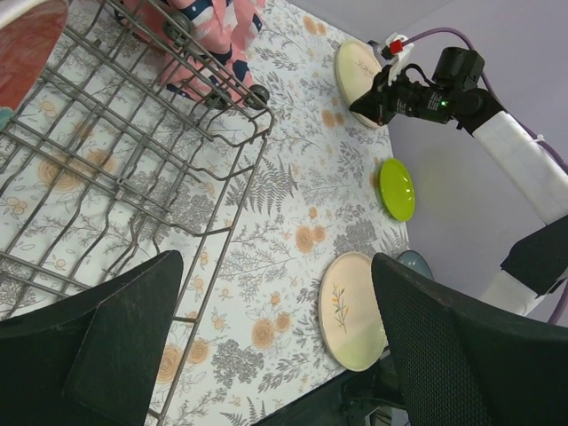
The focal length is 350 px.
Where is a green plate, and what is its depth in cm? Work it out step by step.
Position in the image: (395, 185)
Edge pixels: (387, 160), (404, 220)
Span in pixels = sqrt((404 - 387)^2 + (220 - 160)^2) = 62 px
Actual span ≈ 14.5 cm
Depth = focal length * actual span / span in pixels = 350 * 14.5 / 62 = 81.9 cm
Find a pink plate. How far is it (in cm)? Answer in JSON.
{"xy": [32, 24], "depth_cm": 23.3}
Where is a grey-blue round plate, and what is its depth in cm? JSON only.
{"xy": [411, 257], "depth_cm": 79.2}
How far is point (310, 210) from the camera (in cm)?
61.2
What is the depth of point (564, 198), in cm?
45.6
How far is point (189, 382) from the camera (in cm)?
41.1
